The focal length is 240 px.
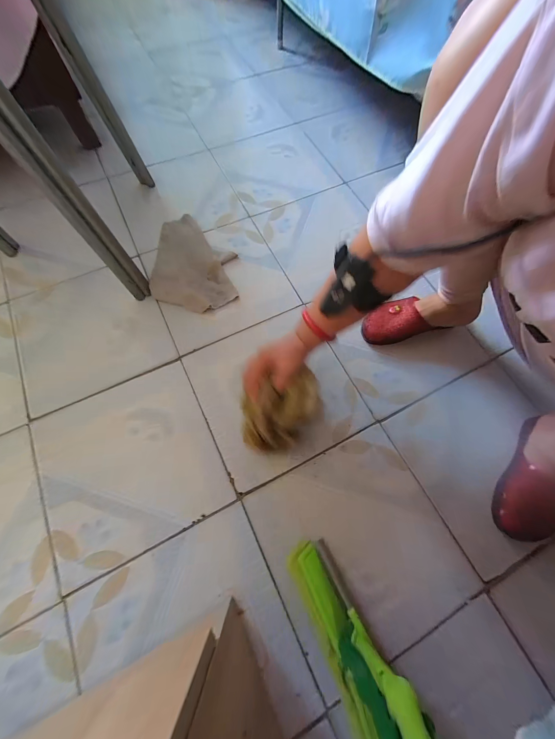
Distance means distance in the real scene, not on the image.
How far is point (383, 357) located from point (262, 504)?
37.4 centimetres

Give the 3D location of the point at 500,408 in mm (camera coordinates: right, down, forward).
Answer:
(435, 75, 476)

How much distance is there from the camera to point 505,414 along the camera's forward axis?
0.471 meters

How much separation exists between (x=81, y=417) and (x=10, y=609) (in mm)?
289

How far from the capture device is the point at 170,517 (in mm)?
414

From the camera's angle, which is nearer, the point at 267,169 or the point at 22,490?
the point at 22,490

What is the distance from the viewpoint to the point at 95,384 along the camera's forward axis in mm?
478

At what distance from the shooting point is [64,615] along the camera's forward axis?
36.8cm

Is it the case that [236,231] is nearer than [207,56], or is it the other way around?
[236,231]

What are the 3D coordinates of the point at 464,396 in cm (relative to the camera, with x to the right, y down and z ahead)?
(37.4, 5.5, 48.8)

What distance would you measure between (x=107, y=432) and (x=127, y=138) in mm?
635

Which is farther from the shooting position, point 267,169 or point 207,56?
point 207,56

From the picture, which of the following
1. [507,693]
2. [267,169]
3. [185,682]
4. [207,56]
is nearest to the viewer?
[185,682]

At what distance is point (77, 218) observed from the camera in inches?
14.77

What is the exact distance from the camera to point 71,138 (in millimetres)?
631

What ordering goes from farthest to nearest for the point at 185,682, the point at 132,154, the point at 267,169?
the point at 267,169 > the point at 132,154 > the point at 185,682

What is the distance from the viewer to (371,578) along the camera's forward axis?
389mm

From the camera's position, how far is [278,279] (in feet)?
1.871

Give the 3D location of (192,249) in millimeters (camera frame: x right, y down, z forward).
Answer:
(-198, -281, 569)

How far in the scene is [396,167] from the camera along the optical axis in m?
0.694

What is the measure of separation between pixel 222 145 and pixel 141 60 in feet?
1.277

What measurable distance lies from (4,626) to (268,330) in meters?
0.630

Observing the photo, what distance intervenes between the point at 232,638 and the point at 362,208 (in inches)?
35.29
